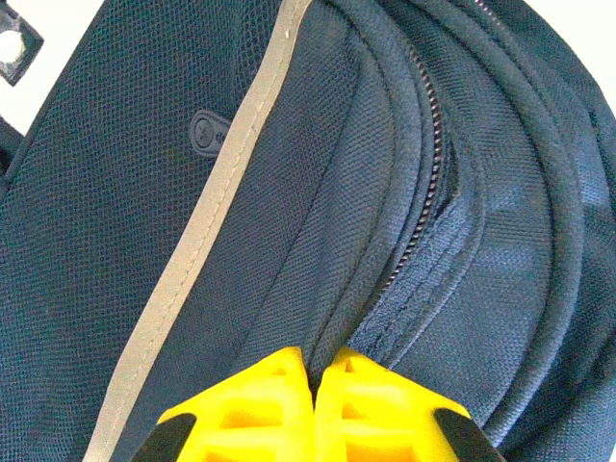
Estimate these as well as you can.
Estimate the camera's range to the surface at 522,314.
11 centimetres.

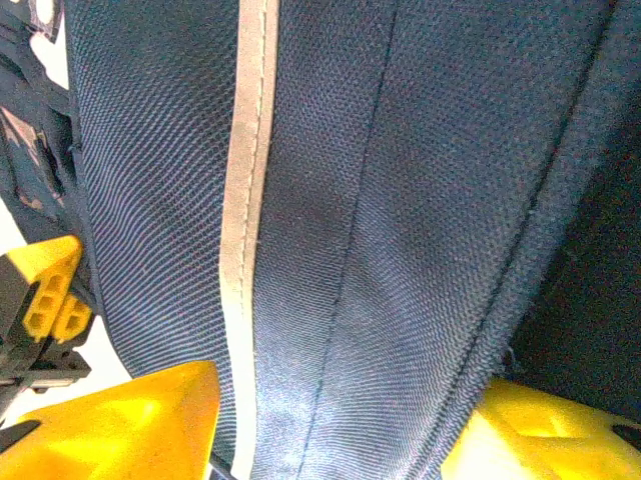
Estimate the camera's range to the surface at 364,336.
9 centimetres.

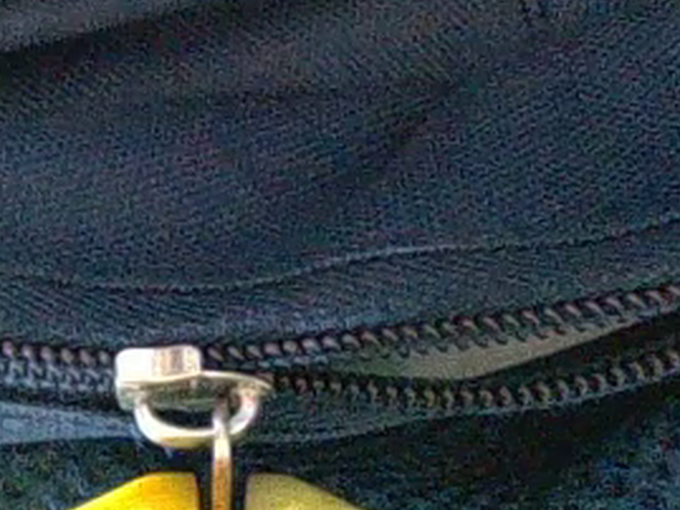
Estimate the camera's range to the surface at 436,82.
11 centimetres.

